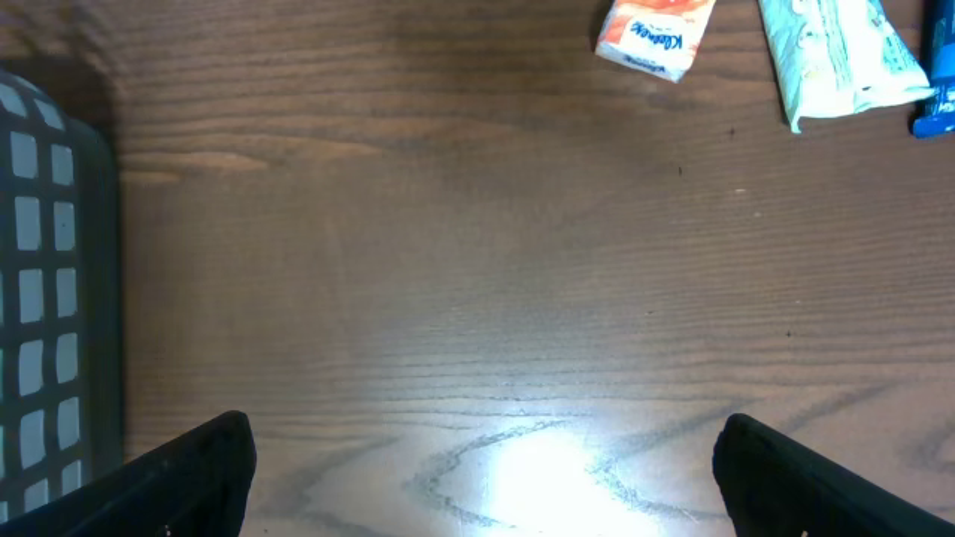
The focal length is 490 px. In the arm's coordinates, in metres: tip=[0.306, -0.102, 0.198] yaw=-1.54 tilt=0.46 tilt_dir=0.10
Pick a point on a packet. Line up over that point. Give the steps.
Packet: at (851, 72)
Going straight down, the gripper lands at: (492, 324)
Offset right in the image ≈ 0.201 m
Offset up in the image ≈ 0.147 m
Image right, in the arm's axes = (cos(yaw), sin(yaw)) = (cos(-1.54), sin(-1.54)) = (0.031, -1.000)
Image up, in the arm's axes = (-sin(yaw), cos(yaw)) = (1.000, 0.031)
Move = offset right × image right + offset up × image up = 0.201 × (0.031, -1.000) + 0.147 × (1.000, 0.031) = (0.153, -0.196) m
Target = tip + move = (0.306, -0.102) + (0.153, -0.196) = (0.459, -0.298) m
Length of the move = √(0.153² + (-0.196)²) = 0.249 m
Lined up before moving (within 0.02 m)? 0.249 ≥ 0.02, so no
